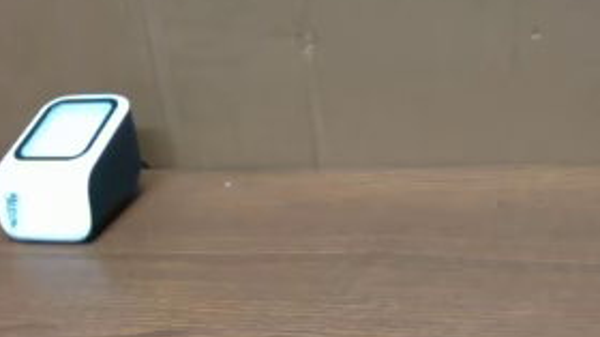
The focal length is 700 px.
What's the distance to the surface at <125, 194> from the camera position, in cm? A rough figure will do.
It's about 61 centimetres away.

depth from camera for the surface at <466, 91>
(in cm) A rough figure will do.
Around 60 centimetres.

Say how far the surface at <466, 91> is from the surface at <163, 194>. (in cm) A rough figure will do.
My estimate is 29 centimetres.

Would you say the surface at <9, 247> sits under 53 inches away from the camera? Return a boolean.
True

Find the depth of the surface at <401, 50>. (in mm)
597 millimetres.

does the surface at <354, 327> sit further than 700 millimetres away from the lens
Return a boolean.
False

